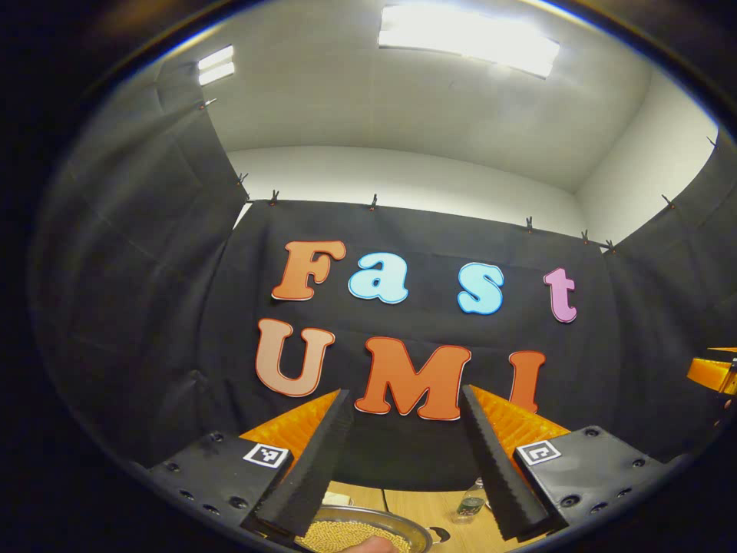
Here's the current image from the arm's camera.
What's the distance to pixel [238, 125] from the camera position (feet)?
6.0 feet
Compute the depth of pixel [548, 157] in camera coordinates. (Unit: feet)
5.3 feet
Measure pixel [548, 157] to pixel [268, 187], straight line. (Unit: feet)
8.7 feet
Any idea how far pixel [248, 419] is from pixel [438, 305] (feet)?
2.9 feet
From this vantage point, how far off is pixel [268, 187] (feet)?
6.3 feet
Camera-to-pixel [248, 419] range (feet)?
2.3 feet
